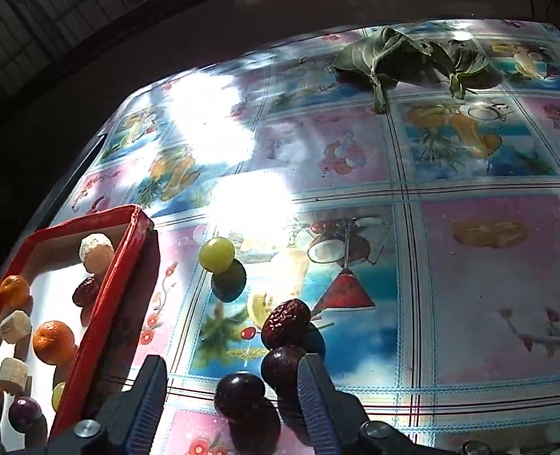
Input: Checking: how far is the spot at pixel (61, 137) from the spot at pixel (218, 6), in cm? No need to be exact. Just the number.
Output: 102
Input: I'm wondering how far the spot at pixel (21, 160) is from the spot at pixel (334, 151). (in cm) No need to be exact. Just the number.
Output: 197
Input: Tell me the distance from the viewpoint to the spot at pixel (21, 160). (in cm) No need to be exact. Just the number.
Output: 154
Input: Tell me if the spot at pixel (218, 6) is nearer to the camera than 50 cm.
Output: No.
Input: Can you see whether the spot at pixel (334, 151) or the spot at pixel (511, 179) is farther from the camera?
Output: spot at pixel (334, 151)
